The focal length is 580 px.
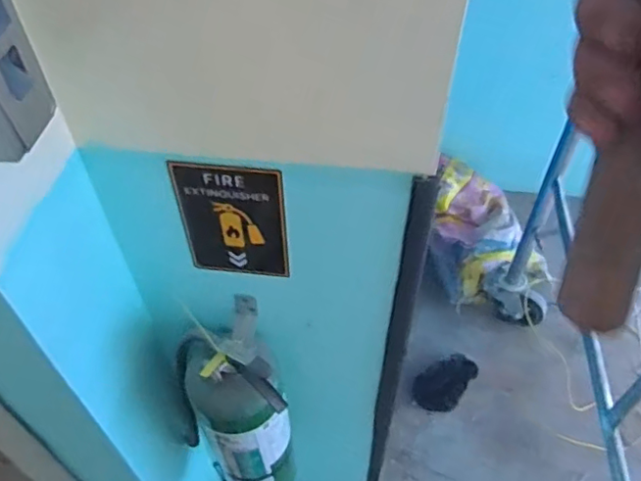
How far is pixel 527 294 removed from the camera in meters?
1.627

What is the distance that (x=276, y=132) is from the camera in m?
0.612

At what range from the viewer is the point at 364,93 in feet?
1.803

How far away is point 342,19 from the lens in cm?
51.0

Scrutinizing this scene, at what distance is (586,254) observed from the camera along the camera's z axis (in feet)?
0.778

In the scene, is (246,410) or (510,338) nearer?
(246,410)

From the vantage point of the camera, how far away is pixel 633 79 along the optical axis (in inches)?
7.31

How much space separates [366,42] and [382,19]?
0.095 feet

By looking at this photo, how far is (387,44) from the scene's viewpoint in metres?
0.508

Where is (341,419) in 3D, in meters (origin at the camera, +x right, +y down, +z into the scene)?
(0.040, 0.345, 1.130)

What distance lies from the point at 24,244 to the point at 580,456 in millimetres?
1416

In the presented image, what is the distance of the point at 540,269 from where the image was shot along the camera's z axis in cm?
180.0

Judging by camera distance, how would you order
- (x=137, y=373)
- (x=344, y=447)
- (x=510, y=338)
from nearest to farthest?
(x=137, y=373) < (x=344, y=447) < (x=510, y=338)

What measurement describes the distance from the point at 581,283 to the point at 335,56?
0.364 metres

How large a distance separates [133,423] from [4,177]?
1.658 ft

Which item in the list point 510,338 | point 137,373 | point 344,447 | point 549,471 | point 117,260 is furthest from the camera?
point 510,338

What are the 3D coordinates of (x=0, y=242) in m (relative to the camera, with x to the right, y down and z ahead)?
(-0.281, 0.001, 0.507)

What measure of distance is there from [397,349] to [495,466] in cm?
81.3

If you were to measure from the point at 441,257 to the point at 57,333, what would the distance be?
51.34 inches

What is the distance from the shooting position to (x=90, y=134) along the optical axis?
602 millimetres

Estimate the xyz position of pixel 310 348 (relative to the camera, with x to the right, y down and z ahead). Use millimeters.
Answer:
(-17, 174, 948)

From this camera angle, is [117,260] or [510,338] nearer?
[117,260]

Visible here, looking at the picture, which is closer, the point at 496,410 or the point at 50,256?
the point at 50,256
